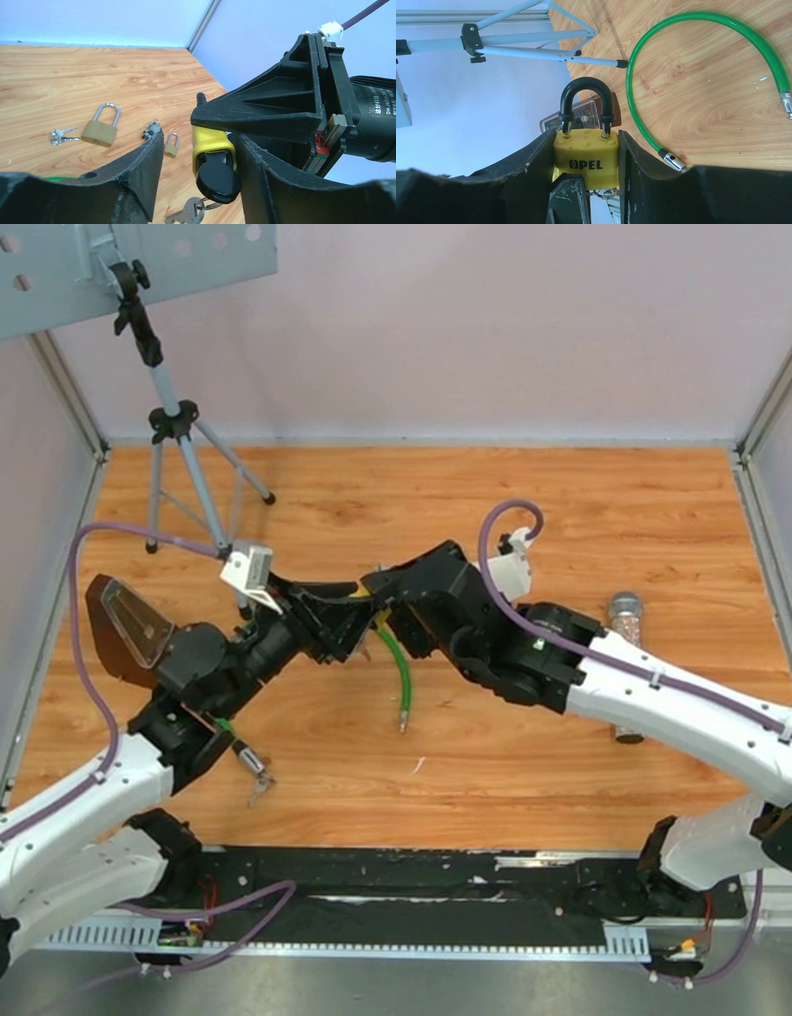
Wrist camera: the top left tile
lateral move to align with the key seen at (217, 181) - Right by 0.9cm
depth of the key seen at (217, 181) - 9.8cm
